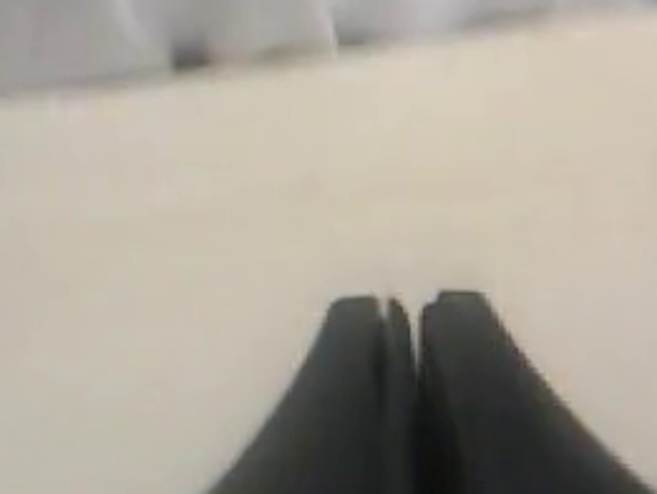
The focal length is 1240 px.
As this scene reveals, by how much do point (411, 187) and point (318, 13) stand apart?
0.441ft

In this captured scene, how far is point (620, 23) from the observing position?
699 millimetres

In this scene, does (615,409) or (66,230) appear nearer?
(615,409)

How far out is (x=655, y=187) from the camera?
59.4 centimetres

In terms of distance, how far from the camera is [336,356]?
102 millimetres

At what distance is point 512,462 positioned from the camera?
0.085 m

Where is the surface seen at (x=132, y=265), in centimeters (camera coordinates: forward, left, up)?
(59.7, 9.2, -0.8)

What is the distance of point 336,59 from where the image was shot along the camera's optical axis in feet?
2.304

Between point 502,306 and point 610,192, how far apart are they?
9.2cm

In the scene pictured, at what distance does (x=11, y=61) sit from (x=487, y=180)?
276 millimetres

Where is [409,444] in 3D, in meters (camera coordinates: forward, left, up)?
(0.103, -0.007, -0.016)

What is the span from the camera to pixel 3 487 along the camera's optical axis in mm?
514

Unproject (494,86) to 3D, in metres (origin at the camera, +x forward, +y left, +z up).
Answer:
(0.669, -0.091, 0.087)

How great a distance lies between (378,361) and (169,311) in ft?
1.565

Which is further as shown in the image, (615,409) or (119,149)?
(119,149)

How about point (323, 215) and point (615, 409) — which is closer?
point (615, 409)

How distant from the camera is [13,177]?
0.655m

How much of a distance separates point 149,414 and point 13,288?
4.28 inches

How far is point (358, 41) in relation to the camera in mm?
712

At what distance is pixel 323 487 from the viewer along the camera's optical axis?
8.3 cm

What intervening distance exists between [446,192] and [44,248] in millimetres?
197
